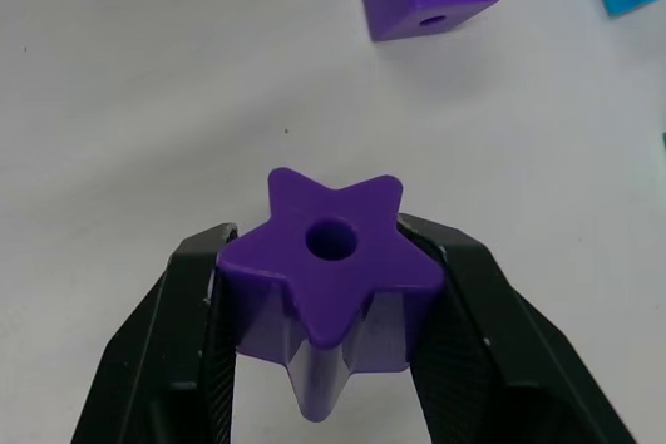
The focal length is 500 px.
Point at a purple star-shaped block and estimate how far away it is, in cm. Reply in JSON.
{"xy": [333, 265], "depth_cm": 7.3}
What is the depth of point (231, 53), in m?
0.151
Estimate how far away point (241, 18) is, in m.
0.153
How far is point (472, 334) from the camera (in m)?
0.062
